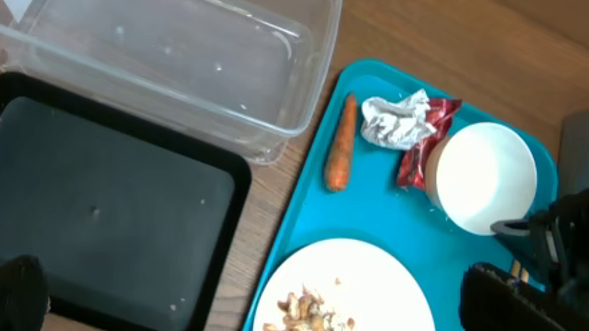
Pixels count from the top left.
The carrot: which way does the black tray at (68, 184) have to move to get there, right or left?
right
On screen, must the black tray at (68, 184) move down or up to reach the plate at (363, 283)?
down
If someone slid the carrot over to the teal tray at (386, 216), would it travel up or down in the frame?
down
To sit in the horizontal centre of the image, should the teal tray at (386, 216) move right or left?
left
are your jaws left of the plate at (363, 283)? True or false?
true
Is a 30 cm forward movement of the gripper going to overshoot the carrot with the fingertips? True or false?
false
